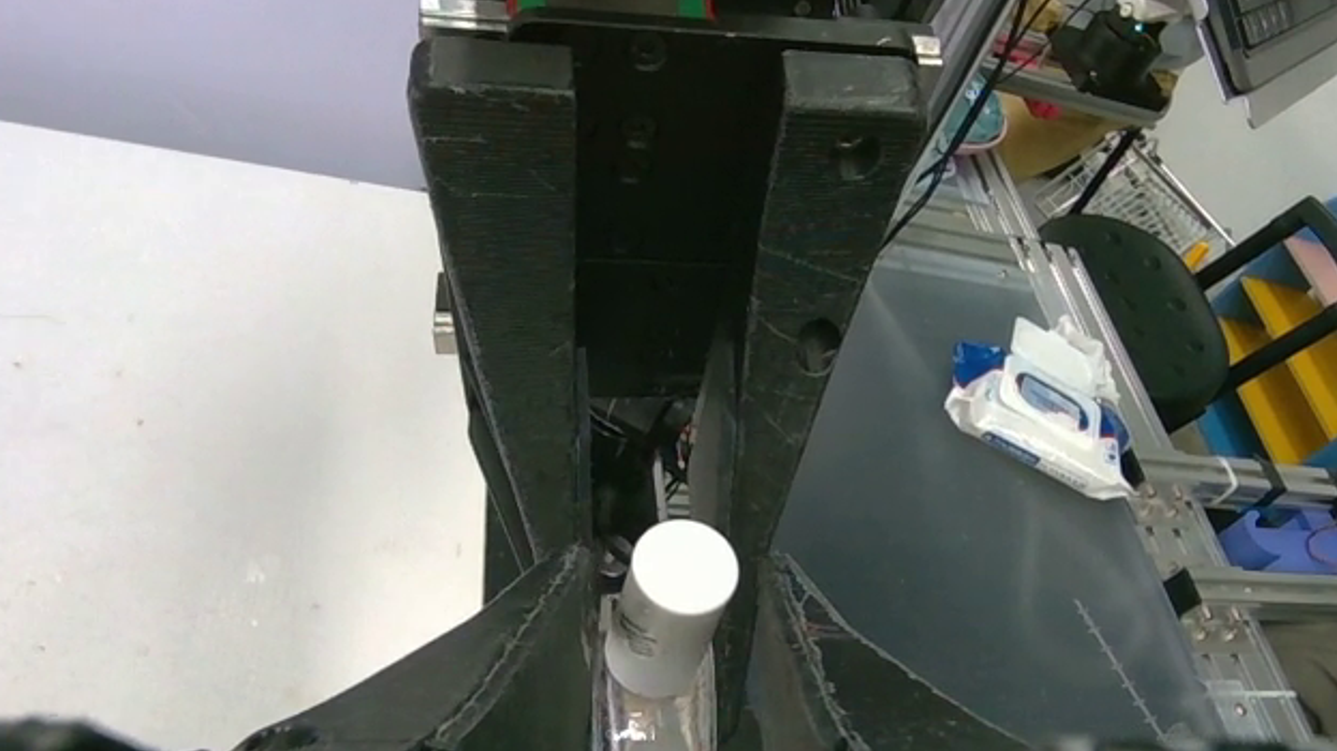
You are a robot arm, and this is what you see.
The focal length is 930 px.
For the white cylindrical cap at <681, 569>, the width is 0.5 inches.
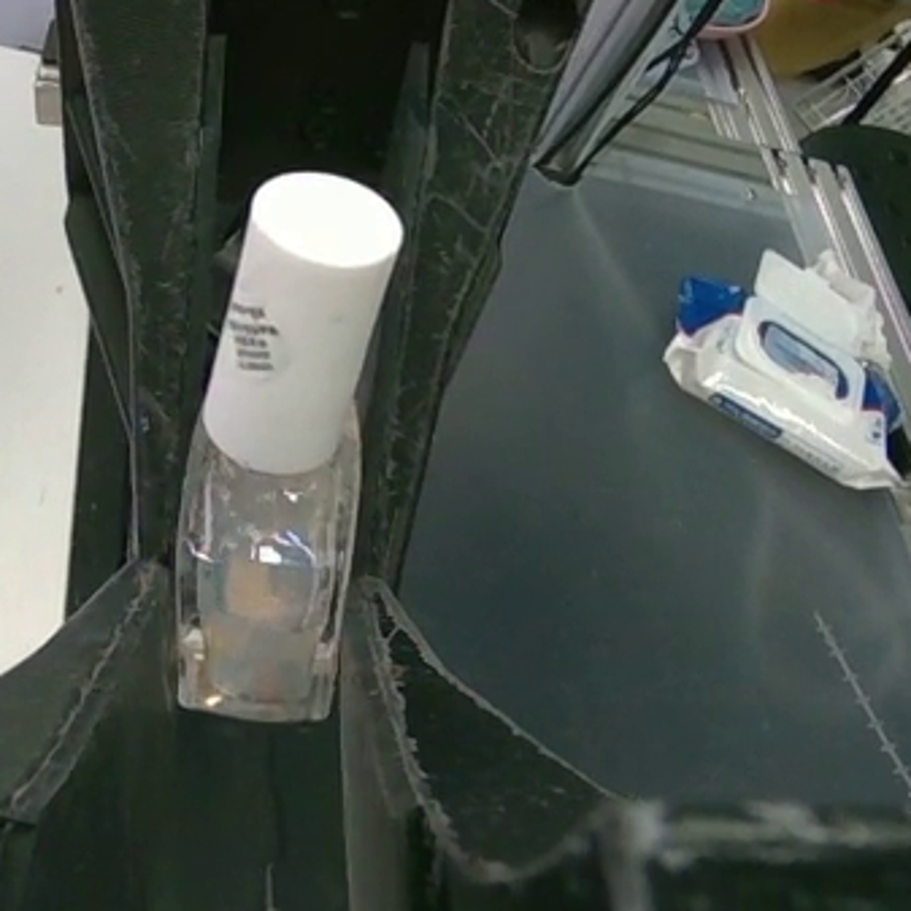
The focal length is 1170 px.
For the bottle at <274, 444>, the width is 0.7 inches.
